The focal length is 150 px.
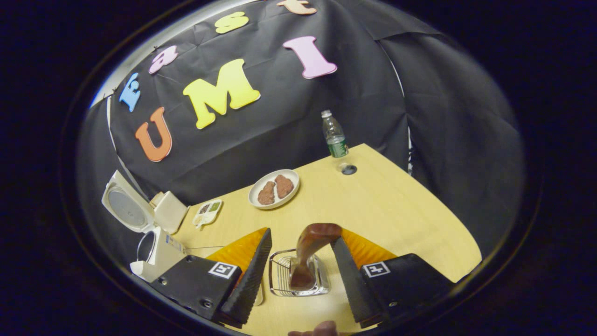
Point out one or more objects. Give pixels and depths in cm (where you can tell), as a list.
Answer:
- plate (274, 188): 55.7 cm
- pale wooden table (400, 210): 27.5 cm
- wooden spoon (310, 252): 11.5 cm
- wire chopstick holder (281, 276)
- bottle (335, 135): 44.4 cm

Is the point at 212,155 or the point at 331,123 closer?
the point at 331,123

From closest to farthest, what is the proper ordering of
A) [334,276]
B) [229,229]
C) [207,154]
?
[334,276] → [229,229] → [207,154]

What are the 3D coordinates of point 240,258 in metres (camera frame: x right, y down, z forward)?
(-0.042, 0.070, 0.084)

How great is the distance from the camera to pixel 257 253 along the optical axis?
9.3 centimetres

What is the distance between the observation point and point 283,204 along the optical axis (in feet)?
1.521

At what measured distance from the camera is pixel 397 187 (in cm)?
33.8

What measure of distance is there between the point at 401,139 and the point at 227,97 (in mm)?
1012

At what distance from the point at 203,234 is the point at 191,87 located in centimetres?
80.3

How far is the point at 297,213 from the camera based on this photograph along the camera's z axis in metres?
0.406

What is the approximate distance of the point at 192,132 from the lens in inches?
23.89

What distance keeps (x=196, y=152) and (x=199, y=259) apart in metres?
0.775

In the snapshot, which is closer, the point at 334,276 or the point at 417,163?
the point at 334,276

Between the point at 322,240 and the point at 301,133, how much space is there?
644 millimetres

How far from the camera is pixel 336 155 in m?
0.477

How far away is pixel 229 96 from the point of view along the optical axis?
0.579m

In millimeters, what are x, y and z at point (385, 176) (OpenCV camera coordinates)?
(254, 18, 396)

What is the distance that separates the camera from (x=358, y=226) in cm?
29.4
